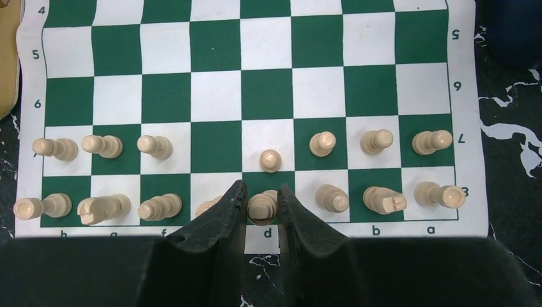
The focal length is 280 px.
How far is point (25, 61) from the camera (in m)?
0.206
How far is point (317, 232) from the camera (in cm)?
8.1
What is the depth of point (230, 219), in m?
0.094
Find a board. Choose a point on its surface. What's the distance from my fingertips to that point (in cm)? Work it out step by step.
Where the fingertips would meet: at (261, 189), depth ≈ 14.9 cm
Board: at (269, 89), depth ≈ 19.9 cm
Forward = object depth - fingertip depth = 19.9 - 14.9 = 5.0 cm
Right of the fingertips ≈ 0.5 cm
Down from the fingertips ≈ -6.5 cm
Total distance = √(forward² + right² + down²) = √(5.0² + 0.5² + (-6.5)²) = 8.2 cm
